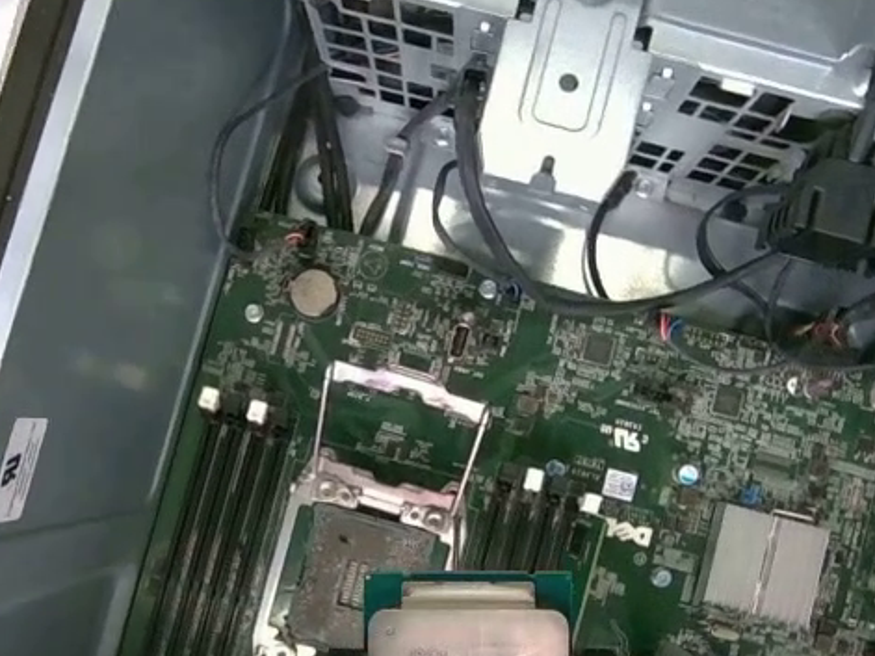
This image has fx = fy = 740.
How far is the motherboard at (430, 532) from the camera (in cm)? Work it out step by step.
Physical size ≈ 30.3 cm
Opposite edges: (169, 467), (872, 642)
Size in pixels = √((872 - 169)² + (642 - 467)²) = 724 px
Depth = focal length × physical size / size in pixels = 740 × 30.3 / 724 = 31.0 cm
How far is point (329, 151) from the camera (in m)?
0.329
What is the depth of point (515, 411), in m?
0.312
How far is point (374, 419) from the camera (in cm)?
31.3
